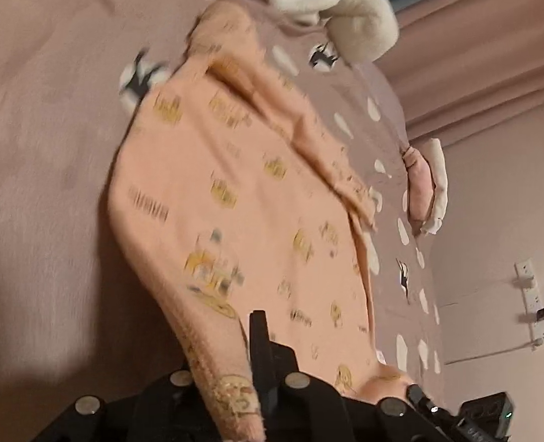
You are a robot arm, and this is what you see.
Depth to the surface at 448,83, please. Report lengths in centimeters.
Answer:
About 136.3 cm.
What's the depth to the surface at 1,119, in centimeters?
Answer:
About 10.4 cm.
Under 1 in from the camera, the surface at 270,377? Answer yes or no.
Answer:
No.
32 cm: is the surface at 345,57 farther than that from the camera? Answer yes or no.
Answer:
Yes.
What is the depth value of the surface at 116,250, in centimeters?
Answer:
About 14.1 cm.
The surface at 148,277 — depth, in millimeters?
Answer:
About 119 mm.
